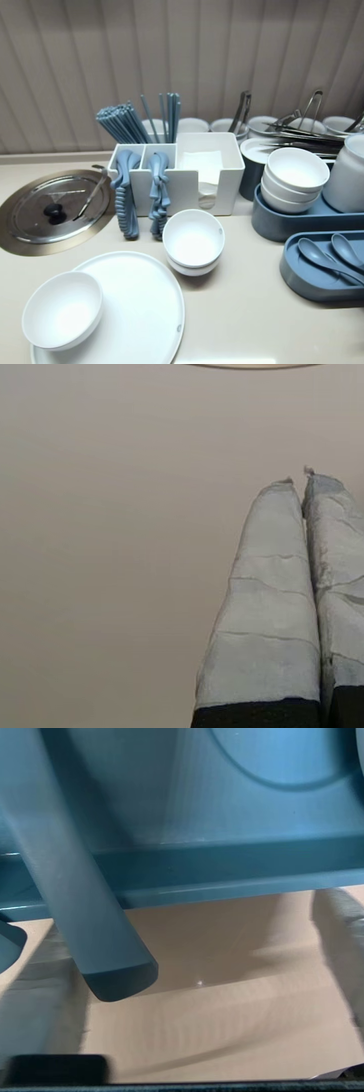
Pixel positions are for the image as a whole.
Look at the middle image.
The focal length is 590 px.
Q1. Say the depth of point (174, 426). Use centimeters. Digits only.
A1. 37.8

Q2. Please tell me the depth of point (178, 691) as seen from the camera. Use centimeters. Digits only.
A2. 26.3

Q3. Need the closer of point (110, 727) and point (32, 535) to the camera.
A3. point (110, 727)

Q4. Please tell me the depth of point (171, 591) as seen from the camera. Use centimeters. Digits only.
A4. 29.7

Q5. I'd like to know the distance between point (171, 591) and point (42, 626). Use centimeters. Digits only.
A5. 6.3

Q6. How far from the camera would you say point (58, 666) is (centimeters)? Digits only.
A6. 27.7

